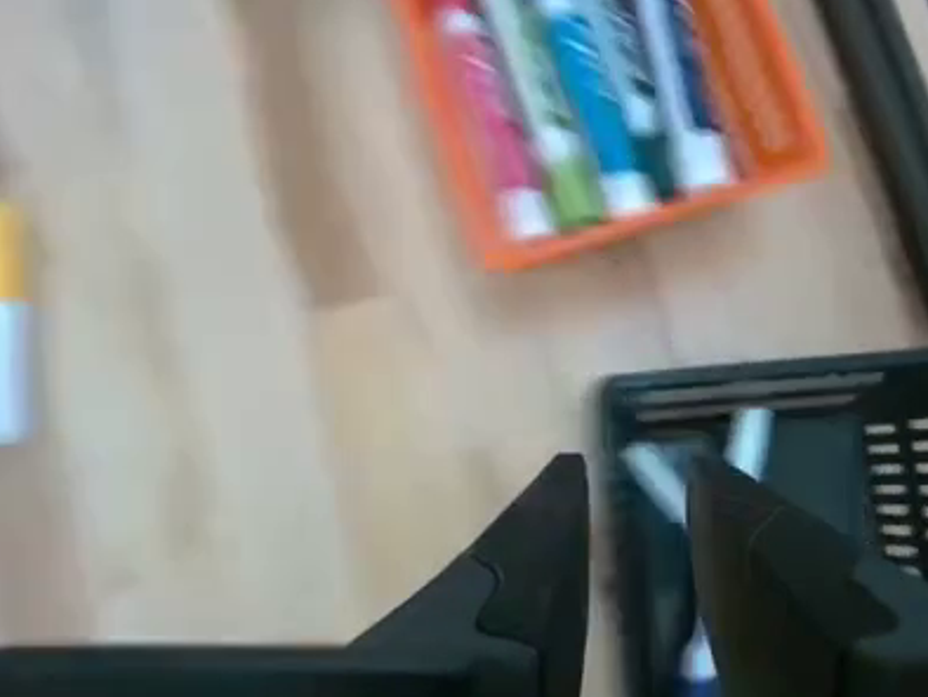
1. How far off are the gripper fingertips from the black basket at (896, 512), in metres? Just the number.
0.184
